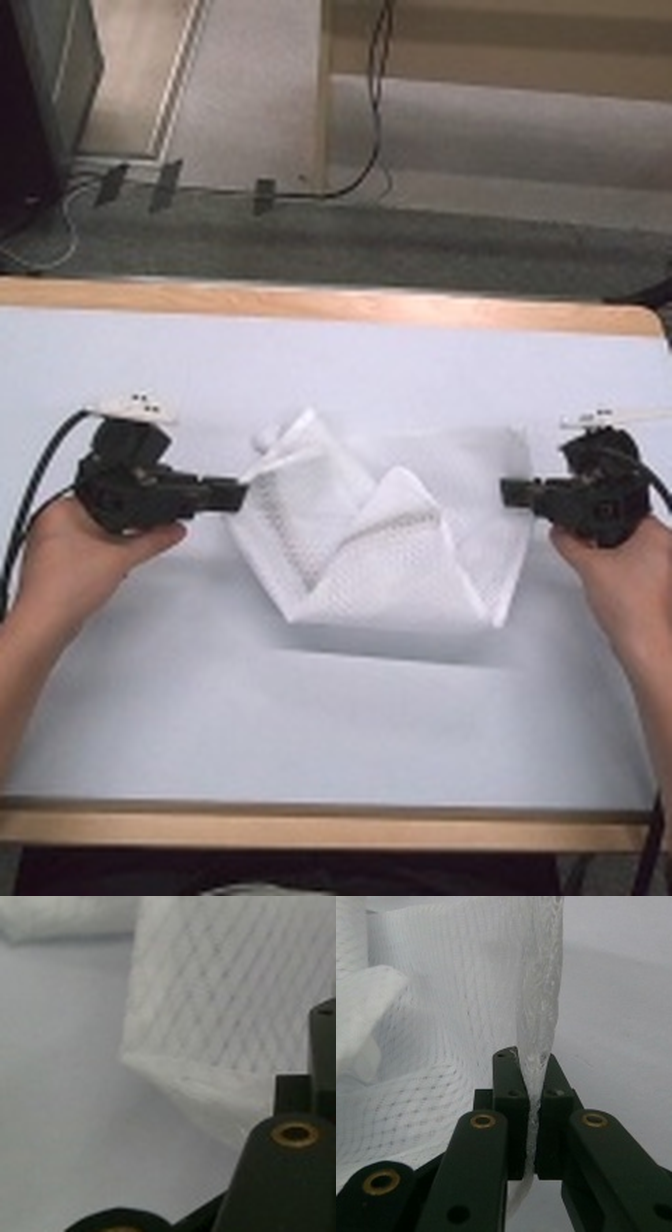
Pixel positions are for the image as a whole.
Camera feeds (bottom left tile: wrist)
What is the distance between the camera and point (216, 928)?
16.7cm

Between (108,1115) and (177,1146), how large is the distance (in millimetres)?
21

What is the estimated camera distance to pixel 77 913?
195 millimetres

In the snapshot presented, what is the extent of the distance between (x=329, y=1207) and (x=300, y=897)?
0.13 meters

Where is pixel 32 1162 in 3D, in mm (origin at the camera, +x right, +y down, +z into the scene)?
(-34, 26, 163)

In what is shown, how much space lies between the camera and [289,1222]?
0.06m

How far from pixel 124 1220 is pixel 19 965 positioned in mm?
136

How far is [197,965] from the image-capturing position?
0.17m

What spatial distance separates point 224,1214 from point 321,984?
0.12 meters

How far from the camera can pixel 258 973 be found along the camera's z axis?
0.554 feet

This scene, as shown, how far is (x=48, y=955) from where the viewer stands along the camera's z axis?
19.3 centimetres

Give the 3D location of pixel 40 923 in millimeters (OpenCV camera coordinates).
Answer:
(-39, -45, 195)

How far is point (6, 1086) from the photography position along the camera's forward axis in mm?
172

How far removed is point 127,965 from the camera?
19.6 cm

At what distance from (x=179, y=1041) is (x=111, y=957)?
1.99 inches

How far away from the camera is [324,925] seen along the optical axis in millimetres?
173

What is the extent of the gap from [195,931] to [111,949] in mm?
42

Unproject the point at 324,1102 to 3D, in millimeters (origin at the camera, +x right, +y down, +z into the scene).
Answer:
(23, 6, 82)
